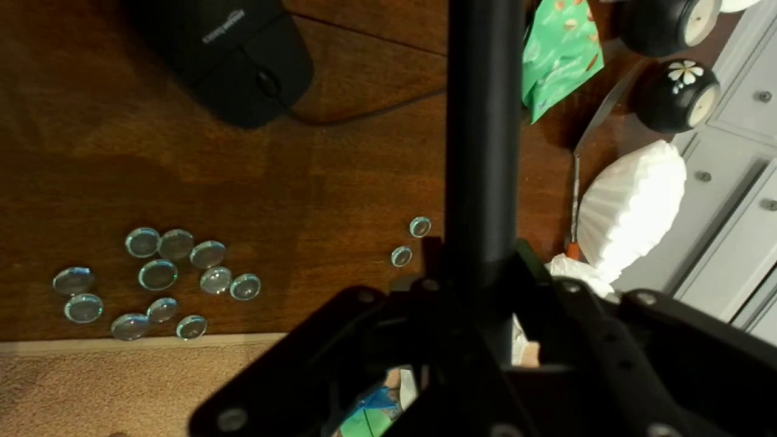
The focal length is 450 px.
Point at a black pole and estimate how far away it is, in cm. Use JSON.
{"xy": [484, 20], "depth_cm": 13.2}
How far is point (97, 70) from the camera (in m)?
0.206
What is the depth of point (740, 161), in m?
1.259
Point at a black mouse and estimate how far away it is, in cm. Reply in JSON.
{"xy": [227, 43], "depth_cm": 20.0}
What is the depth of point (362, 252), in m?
0.354
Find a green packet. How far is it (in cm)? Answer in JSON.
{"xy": [562, 52], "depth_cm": 32.5}
